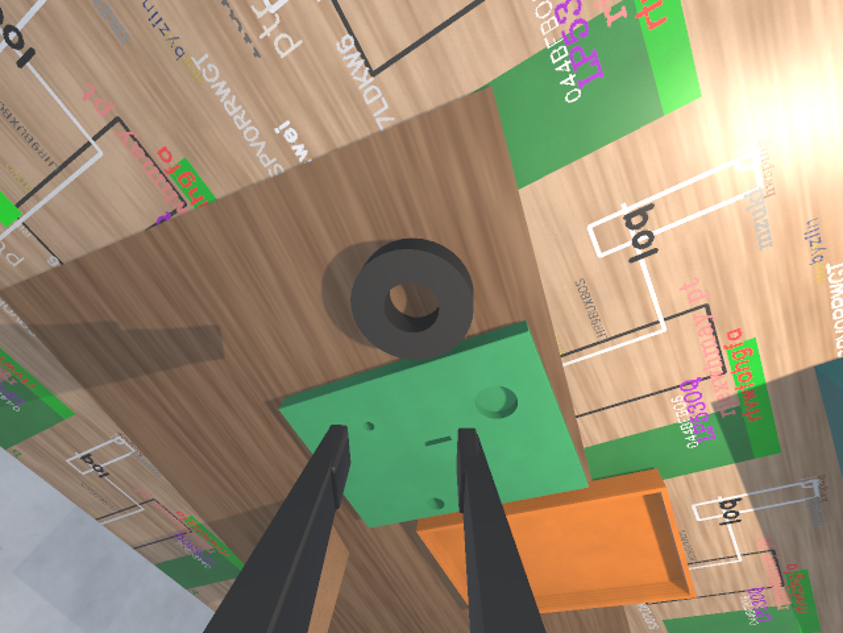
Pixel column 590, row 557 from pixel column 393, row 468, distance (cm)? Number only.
19
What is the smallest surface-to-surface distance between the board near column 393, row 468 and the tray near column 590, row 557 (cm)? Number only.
1
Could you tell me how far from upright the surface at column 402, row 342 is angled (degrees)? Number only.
90
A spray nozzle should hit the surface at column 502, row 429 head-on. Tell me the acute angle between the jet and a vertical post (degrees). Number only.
0
